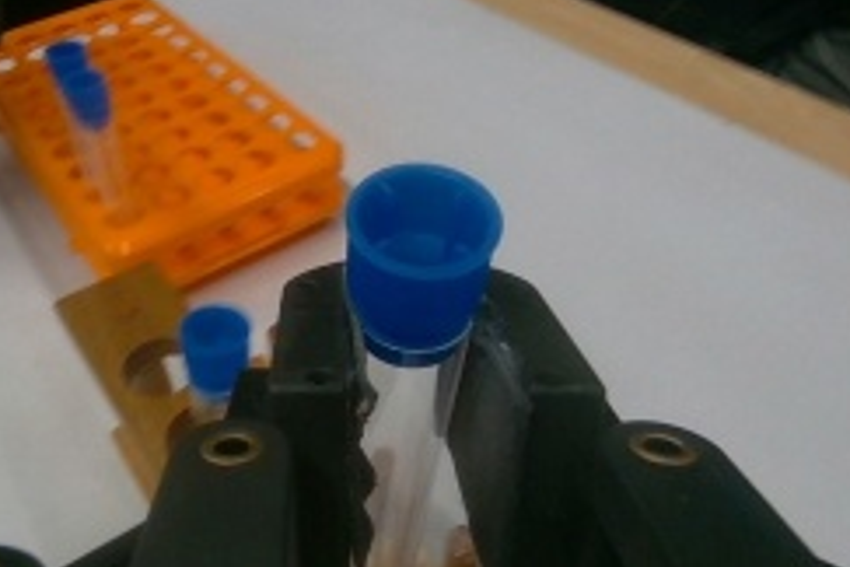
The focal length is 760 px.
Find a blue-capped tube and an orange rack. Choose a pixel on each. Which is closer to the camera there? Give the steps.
Blue-capped tube: pixel (425, 218), depth ≈ 7.5 cm
Orange rack: pixel (232, 159), depth ≈ 35.6 cm
Comparison: 7.5 < 35.6
Closer: blue-capped tube
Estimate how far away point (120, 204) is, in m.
0.32
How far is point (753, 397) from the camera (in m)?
0.30
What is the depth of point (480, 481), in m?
0.09
